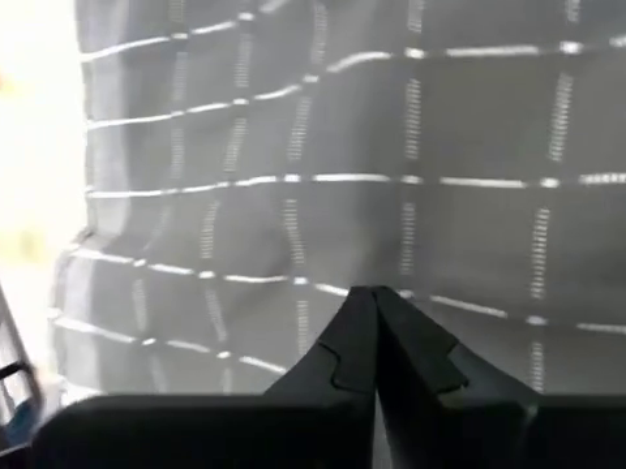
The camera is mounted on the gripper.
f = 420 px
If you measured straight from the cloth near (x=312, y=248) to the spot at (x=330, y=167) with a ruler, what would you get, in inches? about 1.1 inches
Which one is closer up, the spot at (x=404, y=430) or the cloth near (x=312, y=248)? the spot at (x=404, y=430)
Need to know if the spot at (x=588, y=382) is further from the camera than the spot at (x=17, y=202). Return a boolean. false
